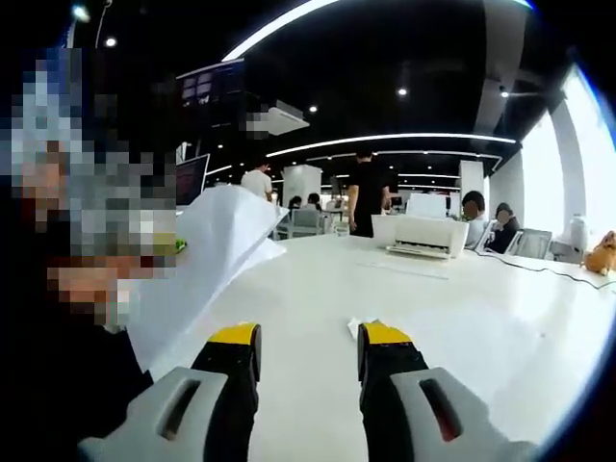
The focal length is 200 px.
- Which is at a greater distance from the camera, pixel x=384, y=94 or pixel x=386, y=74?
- pixel x=384, y=94
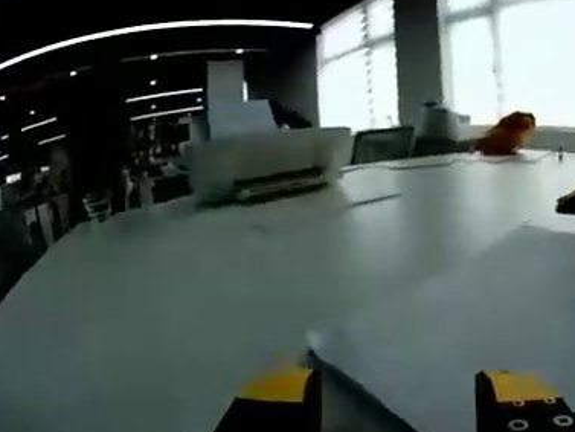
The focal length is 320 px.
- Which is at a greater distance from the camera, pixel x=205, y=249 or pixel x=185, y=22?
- pixel x=185, y=22
